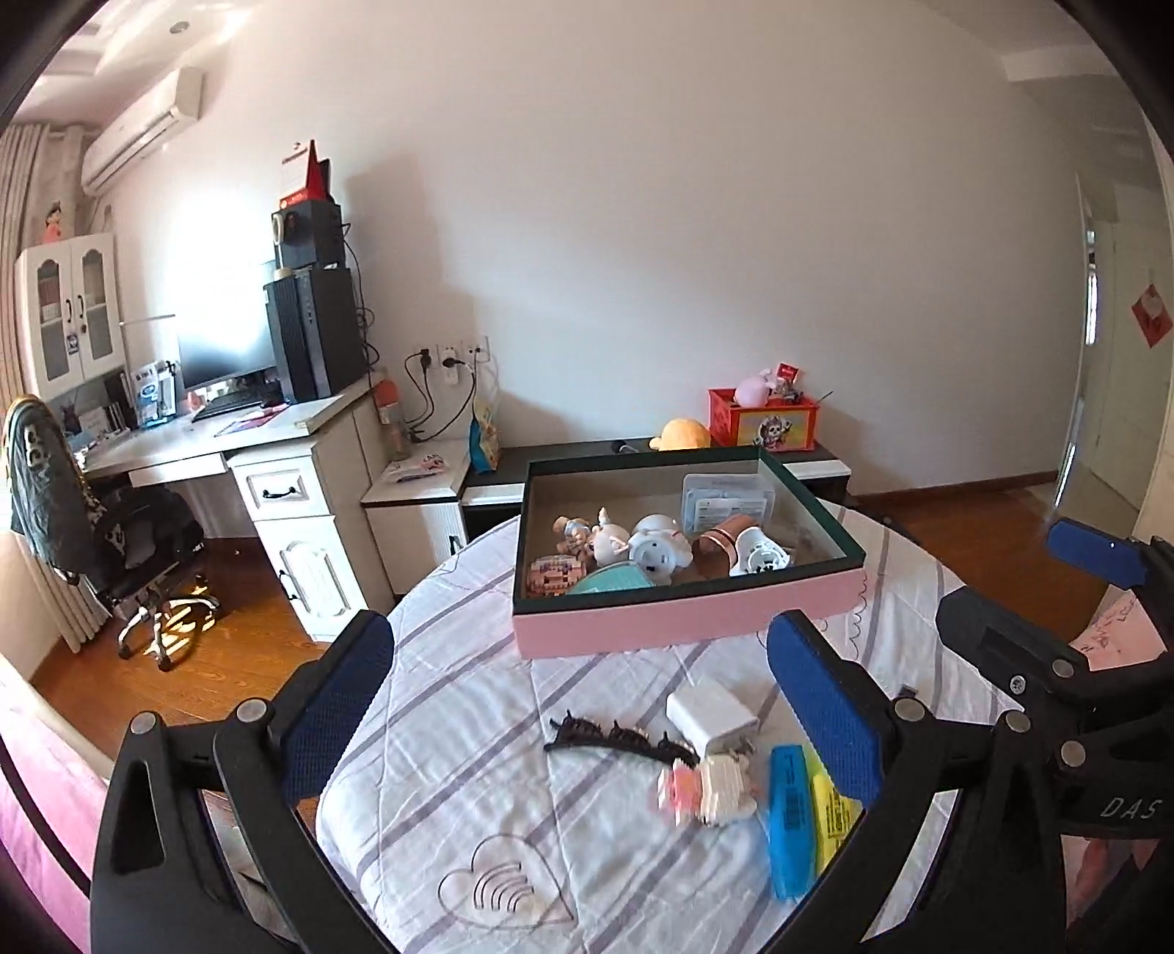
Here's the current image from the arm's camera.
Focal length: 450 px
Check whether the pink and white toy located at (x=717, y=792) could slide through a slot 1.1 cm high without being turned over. No.
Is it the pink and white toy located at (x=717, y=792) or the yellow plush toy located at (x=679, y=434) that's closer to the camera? The pink and white toy.
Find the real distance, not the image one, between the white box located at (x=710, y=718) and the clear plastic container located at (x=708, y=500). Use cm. 22.6 cm.
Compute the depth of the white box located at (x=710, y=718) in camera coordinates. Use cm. 24.1 cm.
